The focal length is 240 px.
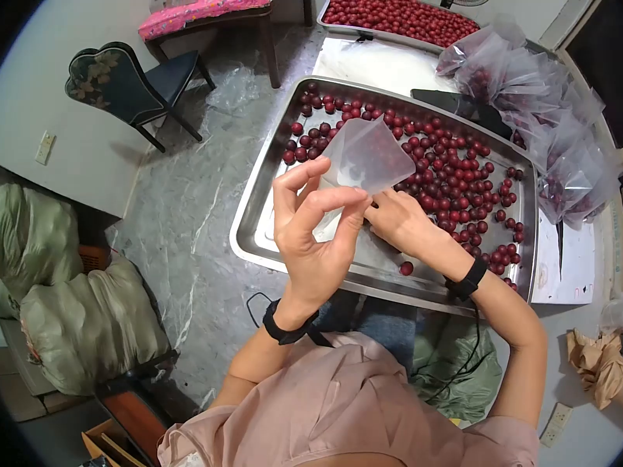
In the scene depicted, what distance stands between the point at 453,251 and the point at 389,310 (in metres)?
0.281

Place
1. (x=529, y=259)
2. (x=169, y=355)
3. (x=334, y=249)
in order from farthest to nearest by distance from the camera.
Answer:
(x=169, y=355)
(x=529, y=259)
(x=334, y=249)

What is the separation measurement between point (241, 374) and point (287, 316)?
0.151 meters

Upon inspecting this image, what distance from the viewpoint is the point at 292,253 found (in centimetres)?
19.2

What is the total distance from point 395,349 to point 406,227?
0.338 metres

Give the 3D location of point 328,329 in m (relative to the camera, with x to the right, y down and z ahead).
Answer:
(0.038, 0.224, 0.532)

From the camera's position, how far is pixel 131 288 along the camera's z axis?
984 millimetres

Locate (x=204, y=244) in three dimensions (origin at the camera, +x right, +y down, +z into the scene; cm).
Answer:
(-63.4, 6.6, 131.6)

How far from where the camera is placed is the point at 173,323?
3.970ft

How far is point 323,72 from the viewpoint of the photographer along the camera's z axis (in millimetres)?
448

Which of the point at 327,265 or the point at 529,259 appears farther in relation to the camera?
the point at 529,259

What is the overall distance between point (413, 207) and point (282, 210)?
7.74 inches

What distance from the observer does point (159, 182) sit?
1372 millimetres

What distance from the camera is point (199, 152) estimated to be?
4.730 feet

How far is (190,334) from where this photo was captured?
3.945ft

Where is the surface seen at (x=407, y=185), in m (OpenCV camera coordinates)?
(0.168, -0.085, 0.394)

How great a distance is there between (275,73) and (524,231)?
1.746 metres

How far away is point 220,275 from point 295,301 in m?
1.178

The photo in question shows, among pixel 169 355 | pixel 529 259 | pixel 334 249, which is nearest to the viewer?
pixel 334 249

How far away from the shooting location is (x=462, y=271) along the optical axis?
26.1cm

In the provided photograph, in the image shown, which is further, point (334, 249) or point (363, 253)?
point (363, 253)

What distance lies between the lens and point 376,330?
51.2 centimetres
